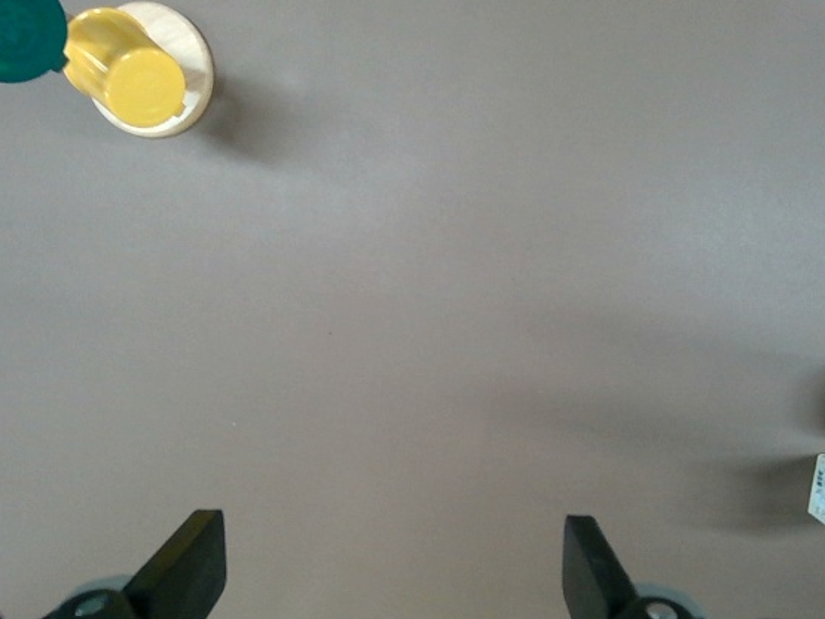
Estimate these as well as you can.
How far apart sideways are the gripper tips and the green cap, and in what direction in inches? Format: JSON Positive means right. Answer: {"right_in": -9.4}
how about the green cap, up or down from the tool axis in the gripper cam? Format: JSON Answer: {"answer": "up"}
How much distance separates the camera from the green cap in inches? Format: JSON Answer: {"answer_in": 13.3}
